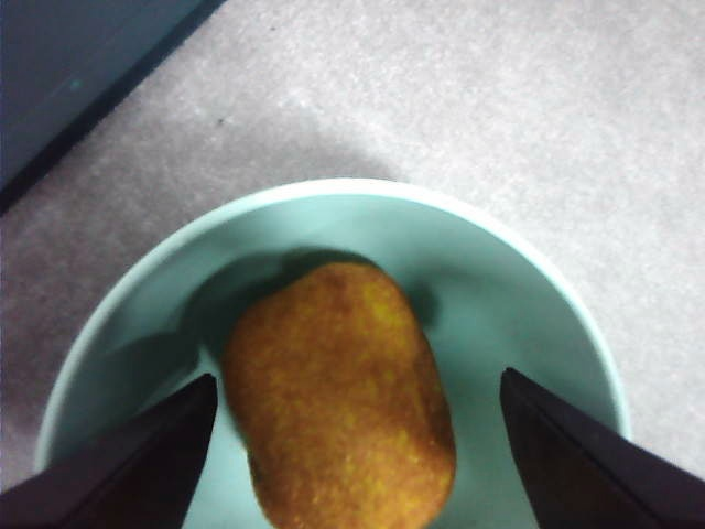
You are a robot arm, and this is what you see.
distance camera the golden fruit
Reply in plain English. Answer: Looks like 11.1 centimetres.
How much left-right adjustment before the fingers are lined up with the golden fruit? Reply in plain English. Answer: It comes to 0.6 centimetres to the left.
